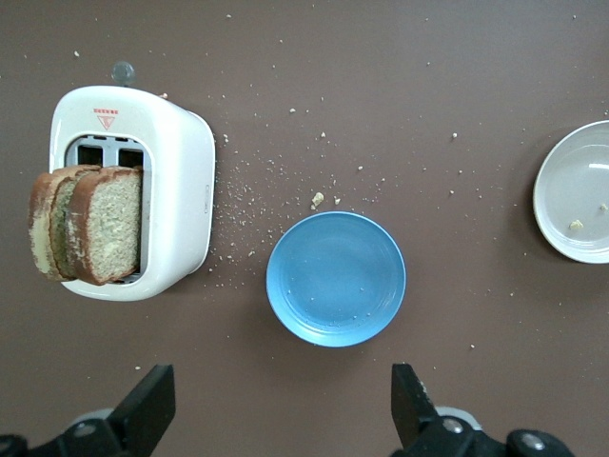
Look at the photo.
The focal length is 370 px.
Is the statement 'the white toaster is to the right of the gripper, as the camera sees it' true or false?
false
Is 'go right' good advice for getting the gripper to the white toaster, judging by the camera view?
no
